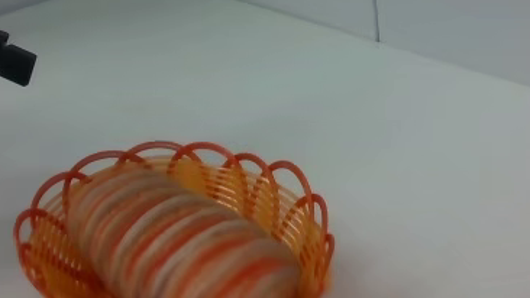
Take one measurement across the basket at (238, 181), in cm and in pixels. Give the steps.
Actual size ≈ 14.1 cm
Opposite edges: (19, 257), (330, 257)
Size in pixels = 330 - 19 = 311 px
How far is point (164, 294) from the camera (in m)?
0.365
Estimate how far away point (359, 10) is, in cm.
71.1
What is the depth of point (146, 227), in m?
0.393
